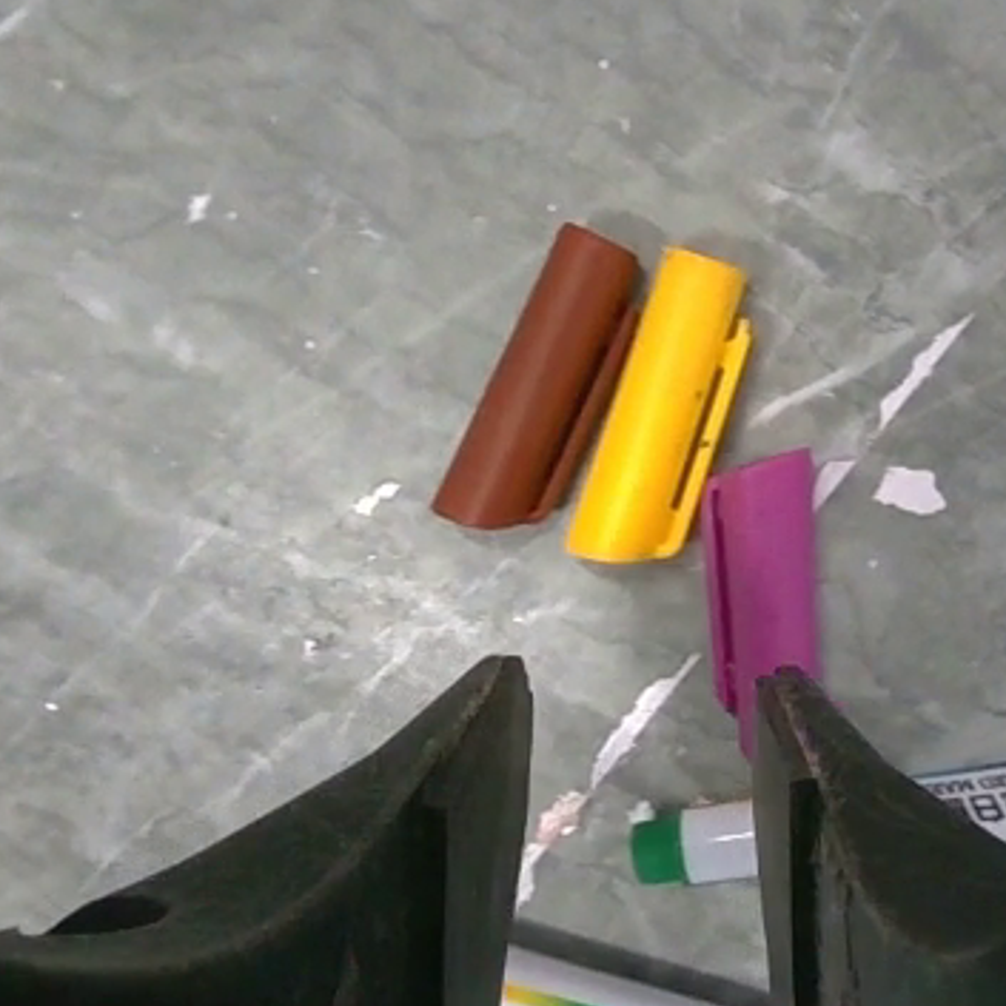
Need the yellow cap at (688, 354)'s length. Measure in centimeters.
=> 4.0 cm
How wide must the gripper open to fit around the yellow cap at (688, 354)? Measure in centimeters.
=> 1.5 cm
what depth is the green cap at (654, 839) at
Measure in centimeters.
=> 17.1 cm
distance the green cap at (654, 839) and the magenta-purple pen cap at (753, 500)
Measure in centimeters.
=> 5.0 cm
